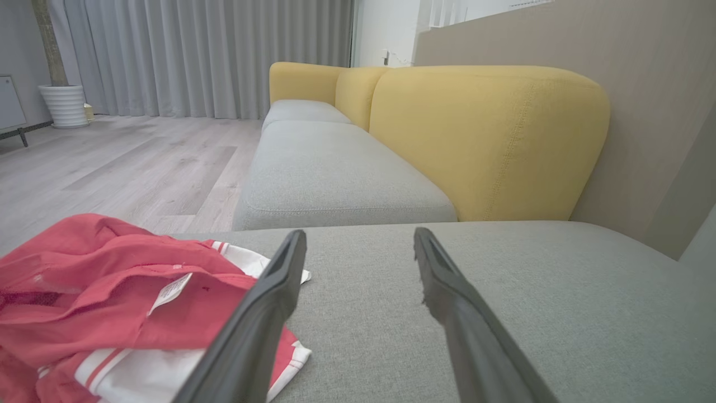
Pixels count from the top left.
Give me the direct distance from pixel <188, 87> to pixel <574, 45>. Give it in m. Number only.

3.68

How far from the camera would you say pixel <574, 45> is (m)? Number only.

0.75

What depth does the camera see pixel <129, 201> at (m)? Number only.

1.25

